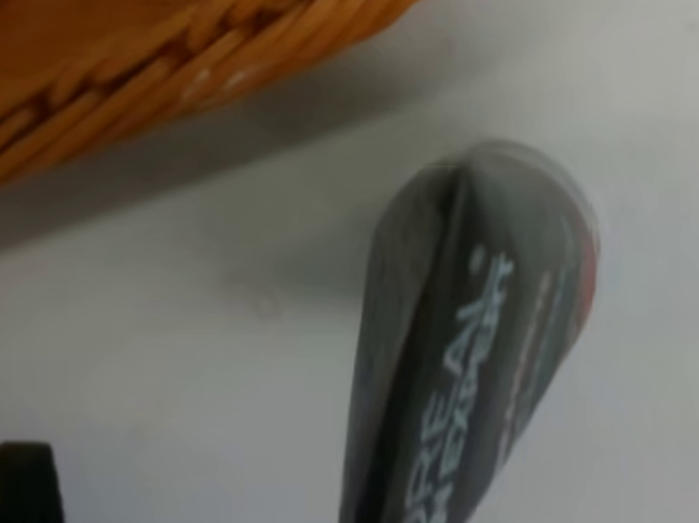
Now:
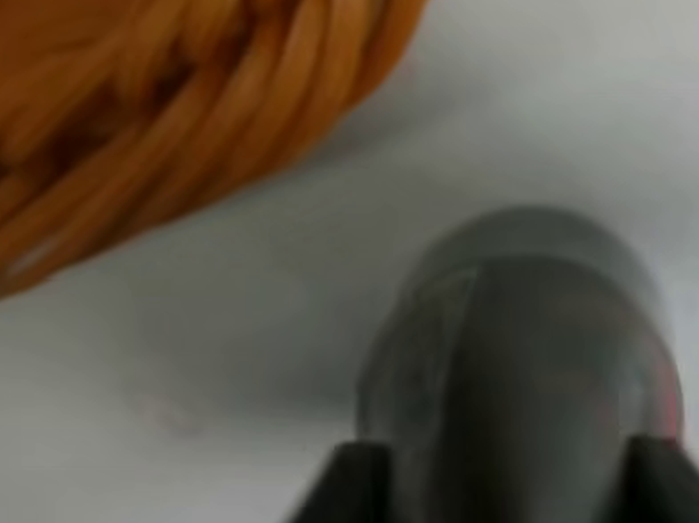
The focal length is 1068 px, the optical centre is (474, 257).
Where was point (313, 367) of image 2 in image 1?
[366, 263]
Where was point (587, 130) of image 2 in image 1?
[570, 92]
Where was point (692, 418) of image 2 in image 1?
[640, 309]
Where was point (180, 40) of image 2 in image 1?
out of view
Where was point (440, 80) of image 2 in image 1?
[469, 53]
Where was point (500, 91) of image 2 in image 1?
[510, 62]
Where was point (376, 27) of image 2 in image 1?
out of view
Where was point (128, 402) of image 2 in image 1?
[228, 288]
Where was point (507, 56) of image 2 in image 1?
[516, 37]
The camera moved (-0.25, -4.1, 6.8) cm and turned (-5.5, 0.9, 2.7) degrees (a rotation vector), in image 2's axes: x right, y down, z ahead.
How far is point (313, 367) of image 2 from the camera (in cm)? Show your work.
Same point in image 1: (366, 263)
Lens distortion: small
Without the rotation = (366, 263) rotated by (5.5, -0.9, -2.7) degrees = (347, 166)
Parallax in y = 166 - 367 = -201 px
Pixels from centre = 166 - 257 = -91 px
Depth = (focal length × move down - pixels from centre × move ahead) / parallax = (1068 × (-4.1) - (-91) × 6.8) / (-201) = (-4378.8 - (-618.8)) / (-201) = -3760 / (-201) = 18.7 cm
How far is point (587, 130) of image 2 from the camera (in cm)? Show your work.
Same point in image 1: (570, 92)
Lens distortion: small
Without the rotation = (570, 92) rotated by (5.5, -0.9, -2.7) degrees = (544, -19)
Parallax in y = -19 - 130 = -149 px
Pixels from centre = -19 - 257 = -276 px
Depth = (focal length × move down - pixels from centre × move ahead) / parallax = (1068 × (-4.1) - (-276) × 6.8) / (-149) = (-4378.8 - (-1876.8)) / (-149) = -2502 / (-149) = 16.8 cm
